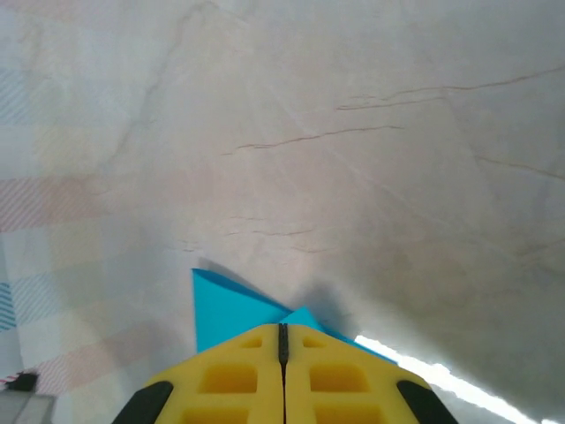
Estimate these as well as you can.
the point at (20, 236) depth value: 427 mm
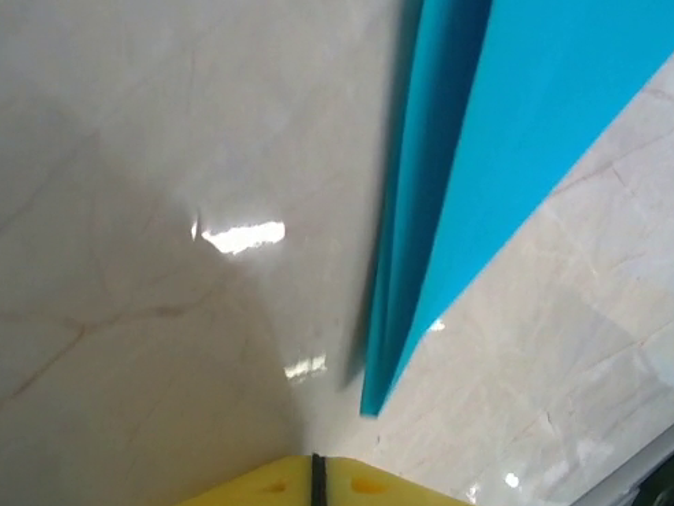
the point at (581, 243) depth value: 123 mm
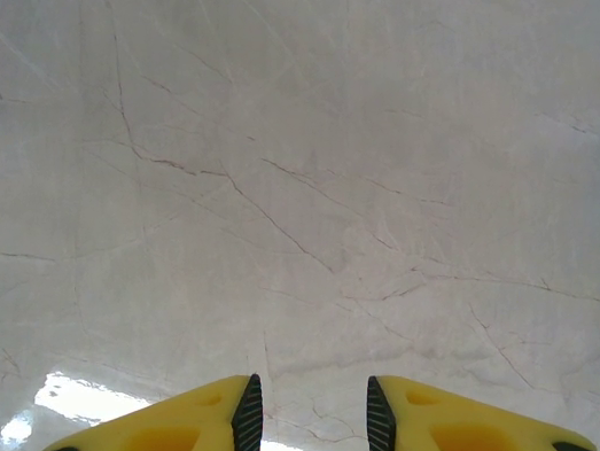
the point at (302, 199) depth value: 188 mm
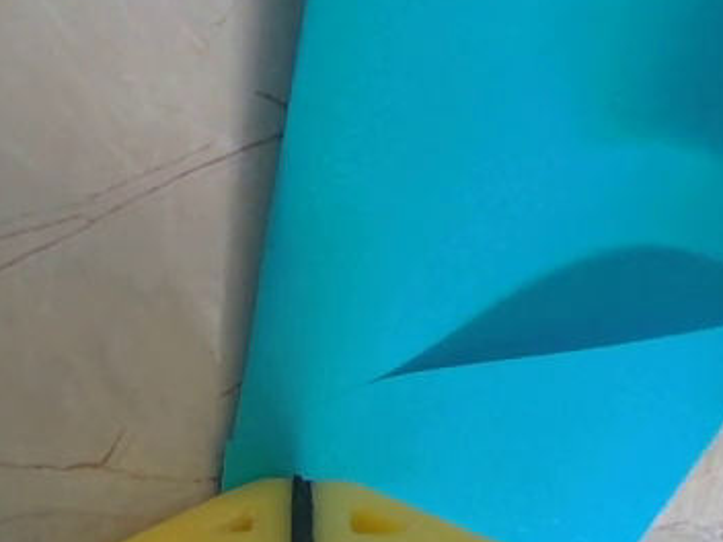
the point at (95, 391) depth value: 74 mm
